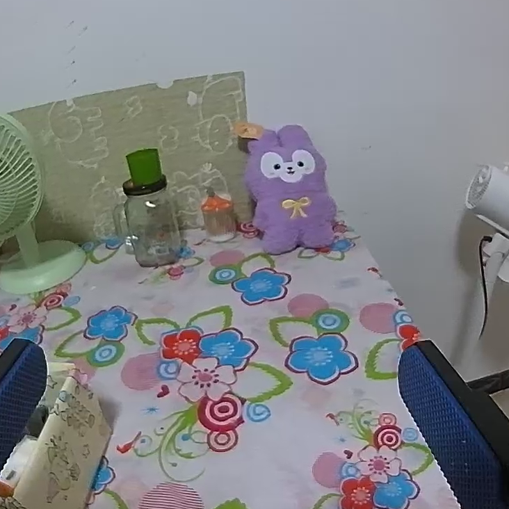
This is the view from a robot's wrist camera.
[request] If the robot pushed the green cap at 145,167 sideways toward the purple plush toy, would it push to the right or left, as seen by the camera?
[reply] Right
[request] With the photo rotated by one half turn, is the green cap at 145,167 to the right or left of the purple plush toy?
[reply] Right
